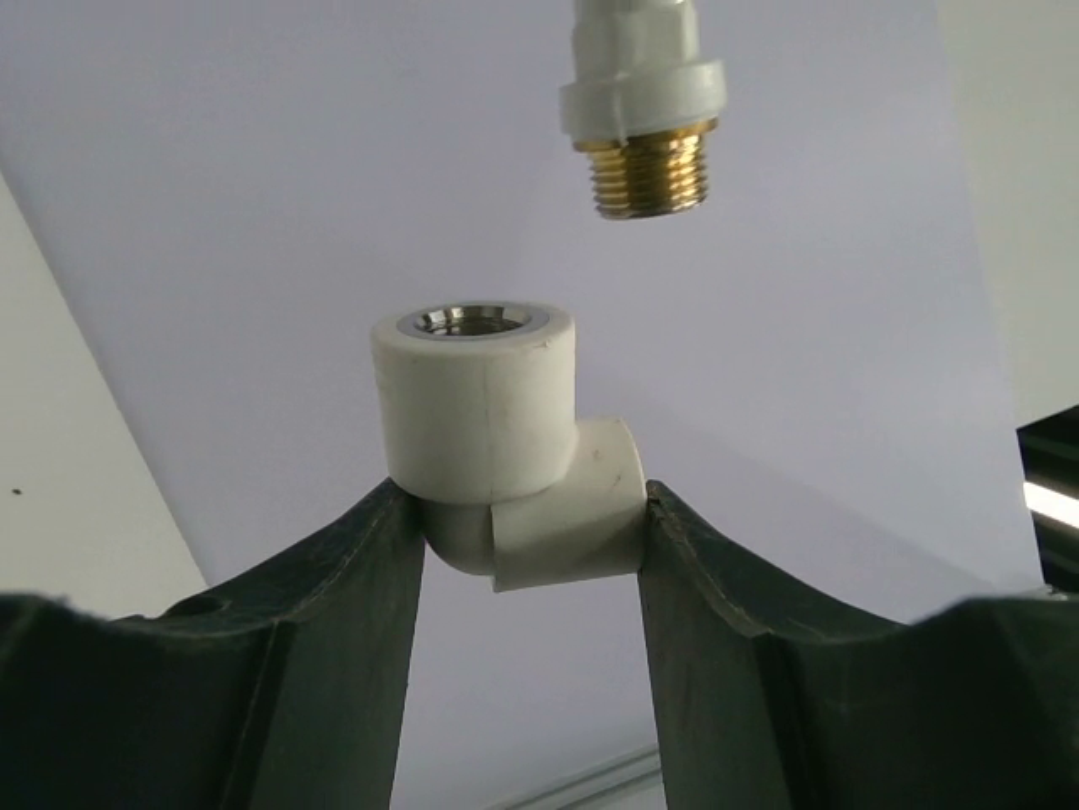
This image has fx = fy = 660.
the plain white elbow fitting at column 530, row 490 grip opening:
0.046 m.
